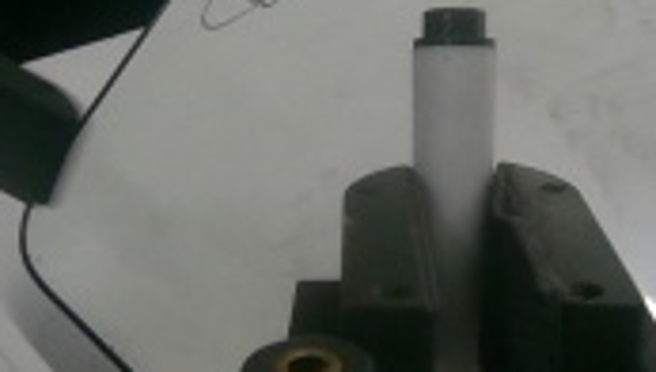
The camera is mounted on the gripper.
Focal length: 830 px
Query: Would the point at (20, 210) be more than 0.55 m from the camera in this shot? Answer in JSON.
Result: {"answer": false}
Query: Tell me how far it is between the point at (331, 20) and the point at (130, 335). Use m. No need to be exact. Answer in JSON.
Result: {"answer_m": 0.13}
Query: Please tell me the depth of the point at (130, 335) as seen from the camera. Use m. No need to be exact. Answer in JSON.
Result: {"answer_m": 0.28}
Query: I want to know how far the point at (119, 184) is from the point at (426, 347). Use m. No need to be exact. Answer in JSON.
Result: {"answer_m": 0.26}
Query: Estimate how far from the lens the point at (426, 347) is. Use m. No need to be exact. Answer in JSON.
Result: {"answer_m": 0.07}
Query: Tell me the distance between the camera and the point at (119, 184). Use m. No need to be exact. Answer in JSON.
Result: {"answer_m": 0.32}
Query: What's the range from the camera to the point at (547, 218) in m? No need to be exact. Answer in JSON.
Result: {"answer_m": 0.09}
